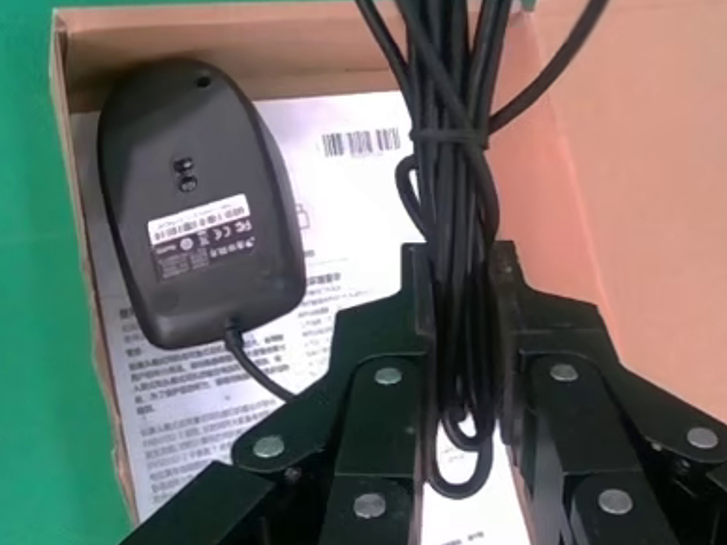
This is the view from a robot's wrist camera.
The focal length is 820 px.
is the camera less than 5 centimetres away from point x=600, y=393 no
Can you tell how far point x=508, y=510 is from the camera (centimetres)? approximately 33 centimetres
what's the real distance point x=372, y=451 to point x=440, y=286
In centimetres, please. approximately 5 centimetres
